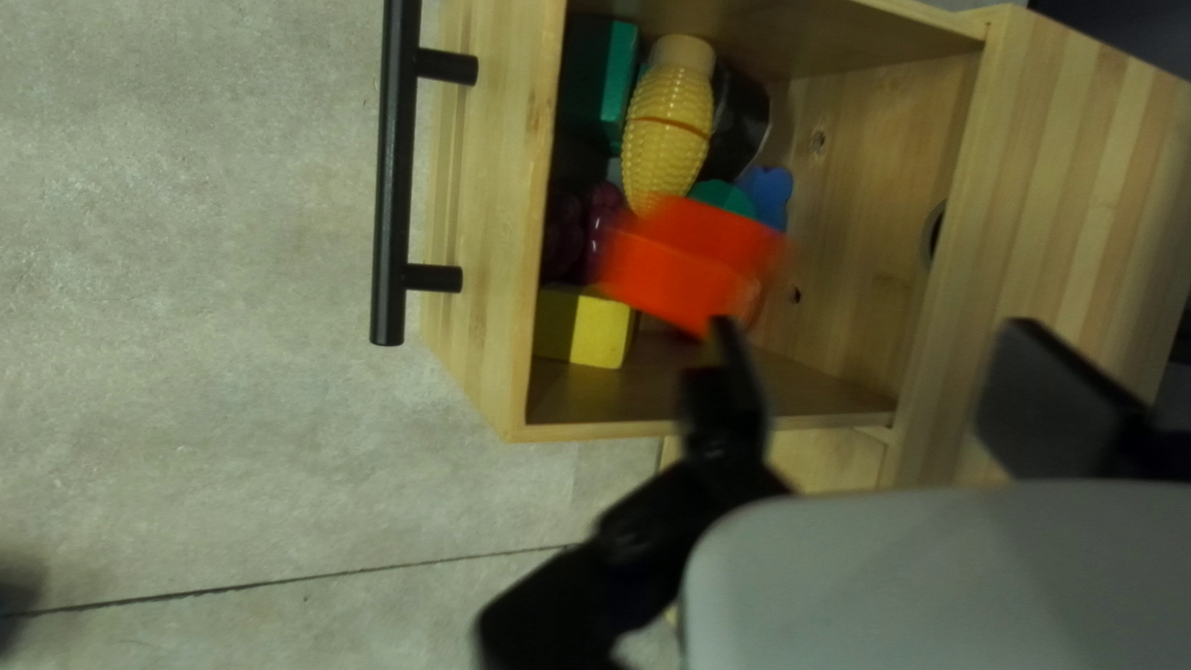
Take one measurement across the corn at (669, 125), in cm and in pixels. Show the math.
Actual span ≈ 3.8 cm
Edge pixels: (626, 117), (711, 134)
Span in the image = √((711 - 626)² + (134 - 117)²) = 87 px
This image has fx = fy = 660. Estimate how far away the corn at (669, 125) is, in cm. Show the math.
Depth = focal length · actual span / span in the image = 660 · 3.8 / 87 = 28.8 cm
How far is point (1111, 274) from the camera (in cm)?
30.4
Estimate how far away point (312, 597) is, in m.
0.34
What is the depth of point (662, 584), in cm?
10.1
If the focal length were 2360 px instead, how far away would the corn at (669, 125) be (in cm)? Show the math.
Depth = focal length · actual span / span in the image = 2360 · 3.8 / 87 = 103.1 cm
